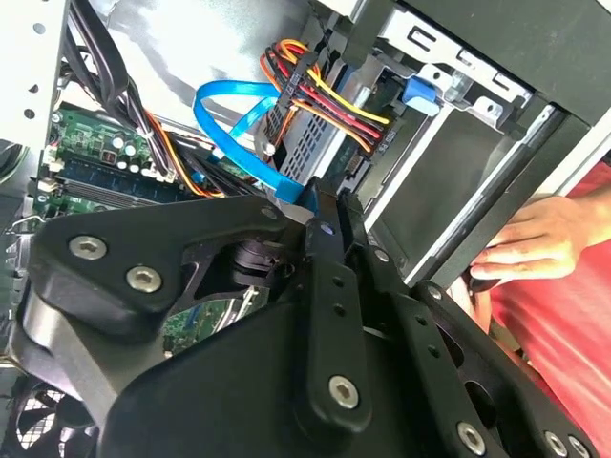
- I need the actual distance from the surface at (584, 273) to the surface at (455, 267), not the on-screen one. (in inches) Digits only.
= 20.6
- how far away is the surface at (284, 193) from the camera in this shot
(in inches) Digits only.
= 6.0
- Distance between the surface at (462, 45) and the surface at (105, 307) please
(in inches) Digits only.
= 6.0
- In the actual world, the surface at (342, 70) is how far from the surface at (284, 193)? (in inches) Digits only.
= 3.7
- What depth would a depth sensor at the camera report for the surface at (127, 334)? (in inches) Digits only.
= 2.6
